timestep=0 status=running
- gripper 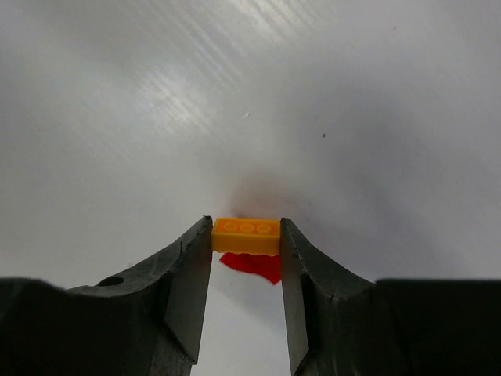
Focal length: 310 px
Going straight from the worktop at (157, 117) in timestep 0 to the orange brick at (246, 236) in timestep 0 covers 71 millimeters.
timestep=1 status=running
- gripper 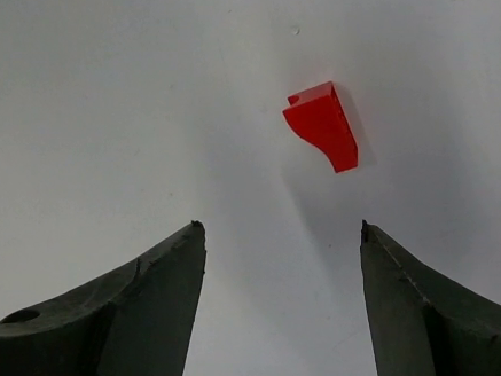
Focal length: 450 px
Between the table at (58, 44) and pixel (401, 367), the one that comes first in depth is pixel (401, 367).
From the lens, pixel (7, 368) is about 54 millimeters away.
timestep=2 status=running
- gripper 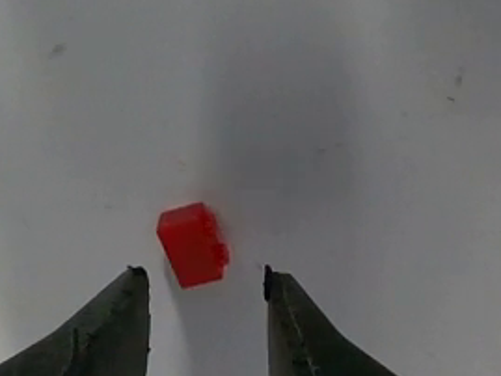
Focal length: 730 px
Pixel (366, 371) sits 93 millimeters from the camera.
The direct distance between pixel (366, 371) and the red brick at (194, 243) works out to 70 millimeters.
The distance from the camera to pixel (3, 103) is 146 millimeters.
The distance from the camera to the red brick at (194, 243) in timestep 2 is 156 millimeters.
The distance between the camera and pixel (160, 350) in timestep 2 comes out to 176 millimeters.
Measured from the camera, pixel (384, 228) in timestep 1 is 202 millimeters away.
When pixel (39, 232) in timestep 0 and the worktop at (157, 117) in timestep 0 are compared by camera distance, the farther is pixel (39, 232) in timestep 0.
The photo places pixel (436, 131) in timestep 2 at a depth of 146 millimeters.
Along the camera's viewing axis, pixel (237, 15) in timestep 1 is 165 millimeters out.
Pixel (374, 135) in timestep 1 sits 179 millimeters from the camera.
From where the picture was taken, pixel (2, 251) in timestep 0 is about 194 millimeters away.
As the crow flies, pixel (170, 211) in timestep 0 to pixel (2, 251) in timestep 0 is 122 millimeters.
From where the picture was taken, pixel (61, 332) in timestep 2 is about 107 millimeters away.
